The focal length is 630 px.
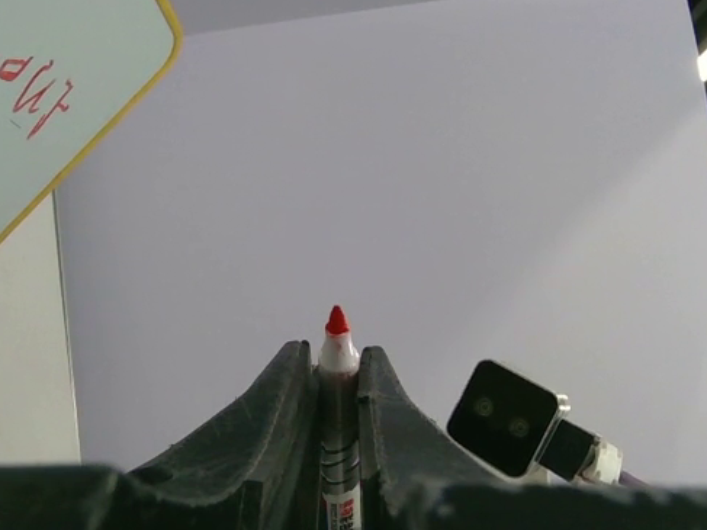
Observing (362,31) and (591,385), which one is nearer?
(591,385)

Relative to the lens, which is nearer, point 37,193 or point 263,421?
point 263,421

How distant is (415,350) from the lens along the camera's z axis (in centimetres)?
81.2

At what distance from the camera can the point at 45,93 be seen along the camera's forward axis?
1.086 ft

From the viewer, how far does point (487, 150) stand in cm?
87.8

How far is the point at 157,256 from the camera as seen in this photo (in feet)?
2.723

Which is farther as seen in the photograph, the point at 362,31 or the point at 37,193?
the point at 362,31

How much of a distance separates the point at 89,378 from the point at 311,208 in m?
0.359

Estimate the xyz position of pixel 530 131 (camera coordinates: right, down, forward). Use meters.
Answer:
(0.249, -0.187, 0.886)

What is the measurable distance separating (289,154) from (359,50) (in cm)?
18.7

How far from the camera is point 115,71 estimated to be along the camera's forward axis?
368 millimetres

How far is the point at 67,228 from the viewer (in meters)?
0.834

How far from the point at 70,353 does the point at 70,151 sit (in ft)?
1.581

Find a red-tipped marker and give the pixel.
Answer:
(340,481)

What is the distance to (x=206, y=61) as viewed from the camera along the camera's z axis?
0.897 meters

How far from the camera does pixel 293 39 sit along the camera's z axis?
909 mm

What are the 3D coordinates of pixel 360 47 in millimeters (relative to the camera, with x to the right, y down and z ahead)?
(11, -311, 909)

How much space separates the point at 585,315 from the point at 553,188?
181 millimetres
